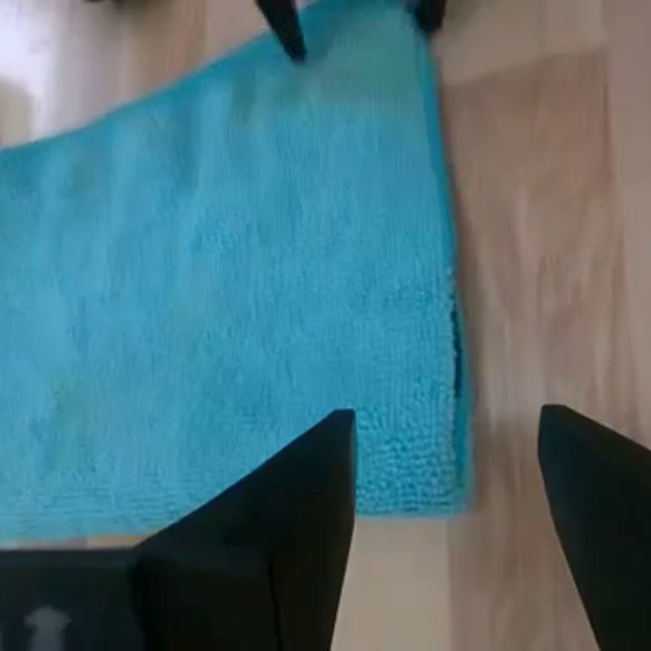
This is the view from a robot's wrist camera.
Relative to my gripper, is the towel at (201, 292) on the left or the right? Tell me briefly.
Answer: I'd say left.
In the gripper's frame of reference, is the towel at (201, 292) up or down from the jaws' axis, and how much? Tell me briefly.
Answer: Go 4 millimeters up.
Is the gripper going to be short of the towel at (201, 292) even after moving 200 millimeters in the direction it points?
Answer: no
